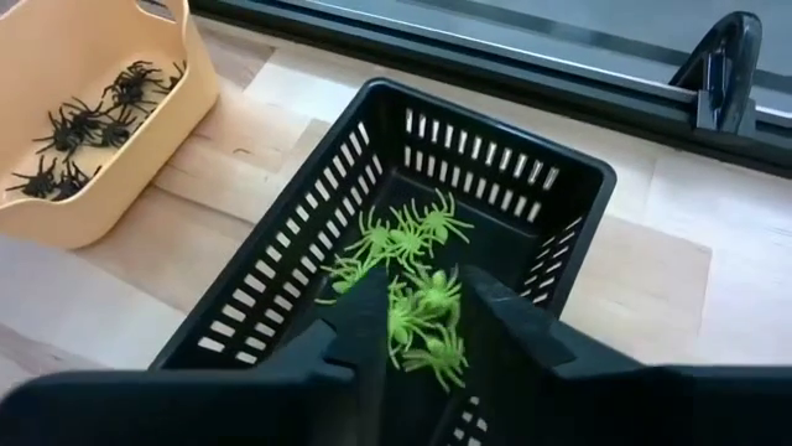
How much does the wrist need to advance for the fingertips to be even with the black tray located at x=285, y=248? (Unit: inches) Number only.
2.3

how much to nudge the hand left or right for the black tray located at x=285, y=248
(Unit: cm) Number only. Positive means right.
-5.6

